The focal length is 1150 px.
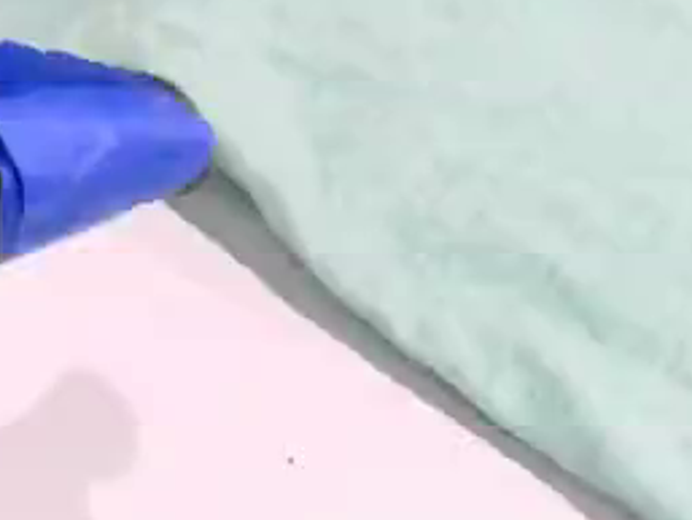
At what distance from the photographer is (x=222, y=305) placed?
0.166 m

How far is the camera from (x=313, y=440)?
152 mm

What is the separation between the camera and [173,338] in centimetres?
16.1

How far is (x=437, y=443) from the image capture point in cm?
15.3

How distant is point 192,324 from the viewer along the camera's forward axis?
16.3 centimetres

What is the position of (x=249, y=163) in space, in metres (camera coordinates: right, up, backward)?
(-0.015, 0.017, -0.178)

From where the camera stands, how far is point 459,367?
0.158 m

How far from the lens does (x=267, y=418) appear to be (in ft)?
0.504

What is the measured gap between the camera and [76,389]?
15.5 centimetres

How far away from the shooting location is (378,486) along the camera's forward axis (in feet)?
0.486

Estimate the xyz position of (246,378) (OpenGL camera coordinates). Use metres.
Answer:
(-0.013, -0.017, -0.157)

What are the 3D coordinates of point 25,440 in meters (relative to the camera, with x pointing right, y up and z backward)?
(-0.040, -0.025, -0.149)
